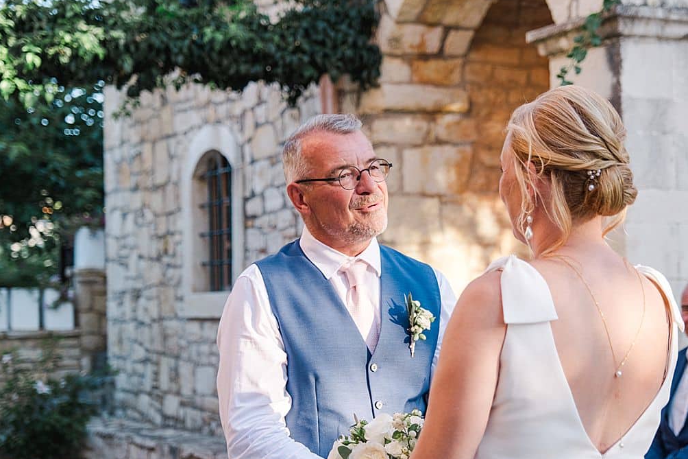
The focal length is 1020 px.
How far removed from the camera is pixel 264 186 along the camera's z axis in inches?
293

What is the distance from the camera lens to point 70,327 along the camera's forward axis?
1036 cm

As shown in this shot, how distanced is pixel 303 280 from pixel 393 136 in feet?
12.8

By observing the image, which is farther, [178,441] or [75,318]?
[75,318]

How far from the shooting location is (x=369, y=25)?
6241mm

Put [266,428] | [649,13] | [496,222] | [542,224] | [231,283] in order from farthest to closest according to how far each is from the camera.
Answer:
[231,283] → [496,222] → [649,13] → [266,428] → [542,224]

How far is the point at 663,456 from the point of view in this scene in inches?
162

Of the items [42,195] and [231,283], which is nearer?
[231,283]

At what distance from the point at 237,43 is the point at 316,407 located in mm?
3927

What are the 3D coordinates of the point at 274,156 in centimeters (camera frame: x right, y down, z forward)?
(-50, -53, 731)

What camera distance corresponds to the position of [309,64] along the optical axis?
19.9ft

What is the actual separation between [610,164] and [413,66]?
466 cm

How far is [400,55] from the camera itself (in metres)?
6.18

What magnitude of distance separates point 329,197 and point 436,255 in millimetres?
3971

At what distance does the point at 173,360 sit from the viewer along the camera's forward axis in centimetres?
881

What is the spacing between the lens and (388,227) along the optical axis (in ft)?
20.2

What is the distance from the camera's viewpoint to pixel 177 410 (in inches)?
341

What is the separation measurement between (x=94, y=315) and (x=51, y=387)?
6.07ft

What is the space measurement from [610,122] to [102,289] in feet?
31.8

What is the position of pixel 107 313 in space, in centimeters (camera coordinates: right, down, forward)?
(-240, 85, 1043)

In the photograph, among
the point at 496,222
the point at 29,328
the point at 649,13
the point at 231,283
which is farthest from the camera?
the point at 29,328

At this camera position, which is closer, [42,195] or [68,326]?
[68,326]

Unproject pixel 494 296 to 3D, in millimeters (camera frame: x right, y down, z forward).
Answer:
(232, 103, 1569)
